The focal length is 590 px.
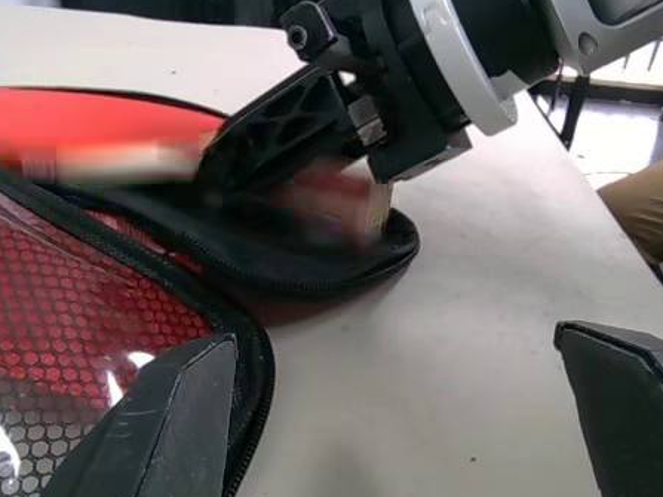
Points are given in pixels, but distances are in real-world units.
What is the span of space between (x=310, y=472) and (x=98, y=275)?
8.3 cm

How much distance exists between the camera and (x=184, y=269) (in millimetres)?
182

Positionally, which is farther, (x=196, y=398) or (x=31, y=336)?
(x=31, y=336)

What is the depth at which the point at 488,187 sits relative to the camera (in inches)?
13.19

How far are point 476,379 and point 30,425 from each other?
0.448ft

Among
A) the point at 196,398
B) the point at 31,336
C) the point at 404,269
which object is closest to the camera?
the point at 196,398

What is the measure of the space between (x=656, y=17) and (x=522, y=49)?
0.034 m

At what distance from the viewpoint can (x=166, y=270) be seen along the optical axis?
178 mm

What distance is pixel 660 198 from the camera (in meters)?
0.911

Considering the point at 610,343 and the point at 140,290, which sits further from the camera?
the point at 140,290

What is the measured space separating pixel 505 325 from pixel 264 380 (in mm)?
106

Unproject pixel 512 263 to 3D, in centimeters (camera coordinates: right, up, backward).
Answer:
(8.3, -0.7, -26.8)

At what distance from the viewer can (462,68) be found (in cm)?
16.2

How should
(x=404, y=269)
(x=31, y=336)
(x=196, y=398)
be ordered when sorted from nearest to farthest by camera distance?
(x=196, y=398) < (x=31, y=336) < (x=404, y=269)

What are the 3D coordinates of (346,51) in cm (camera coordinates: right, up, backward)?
(0.4, 5.6, -17.1)

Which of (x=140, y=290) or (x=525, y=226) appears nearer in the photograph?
(x=140, y=290)

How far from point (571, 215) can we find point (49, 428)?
276 mm

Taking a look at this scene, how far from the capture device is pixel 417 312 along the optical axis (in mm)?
228

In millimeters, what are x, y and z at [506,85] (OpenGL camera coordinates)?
(51, 48, -173)

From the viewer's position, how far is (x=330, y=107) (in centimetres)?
18.2

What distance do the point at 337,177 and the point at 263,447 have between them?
0.303ft

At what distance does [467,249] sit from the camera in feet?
0.899

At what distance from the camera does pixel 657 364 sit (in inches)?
2.96
